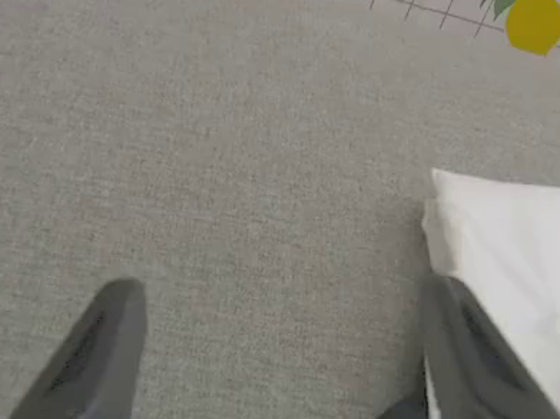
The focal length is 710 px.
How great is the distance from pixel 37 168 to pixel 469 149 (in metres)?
0.181

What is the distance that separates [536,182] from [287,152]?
0.366ft

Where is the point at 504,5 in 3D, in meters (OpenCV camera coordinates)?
(0.279, -0.256, 0.908)

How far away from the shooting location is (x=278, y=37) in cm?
35.7

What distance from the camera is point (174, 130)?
26.9cm

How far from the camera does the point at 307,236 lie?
0.239 metres

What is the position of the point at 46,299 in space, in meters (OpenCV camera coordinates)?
(-0.066, 0.025, 0.194)

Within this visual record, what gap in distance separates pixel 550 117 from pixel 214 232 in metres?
0.210

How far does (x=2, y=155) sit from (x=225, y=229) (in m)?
0.080

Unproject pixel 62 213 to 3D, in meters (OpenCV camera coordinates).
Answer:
(-0.069, 0.001, 0.221)

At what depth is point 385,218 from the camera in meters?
0.259

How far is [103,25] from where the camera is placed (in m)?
0.321

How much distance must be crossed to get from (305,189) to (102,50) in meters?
0.112

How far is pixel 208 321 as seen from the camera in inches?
7.92

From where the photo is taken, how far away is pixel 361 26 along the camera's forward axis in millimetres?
399

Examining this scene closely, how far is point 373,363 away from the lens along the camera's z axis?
20.5cm

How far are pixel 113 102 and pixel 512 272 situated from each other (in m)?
0.159

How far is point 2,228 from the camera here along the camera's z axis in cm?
21.1
